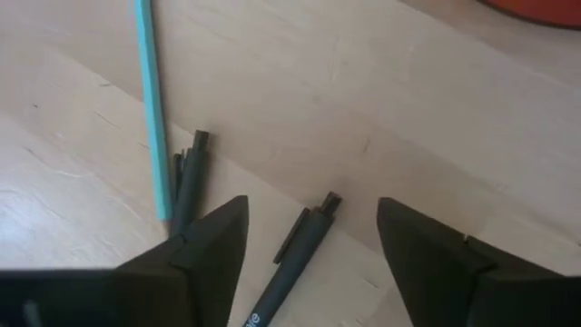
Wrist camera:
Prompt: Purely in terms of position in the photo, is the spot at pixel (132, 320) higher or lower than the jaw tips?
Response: lower

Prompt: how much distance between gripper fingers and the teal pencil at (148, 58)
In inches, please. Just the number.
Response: 4.2

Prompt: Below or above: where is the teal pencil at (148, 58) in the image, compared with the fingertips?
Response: above

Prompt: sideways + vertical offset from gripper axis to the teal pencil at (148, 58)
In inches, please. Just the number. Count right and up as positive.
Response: (-3.0, 2.1)

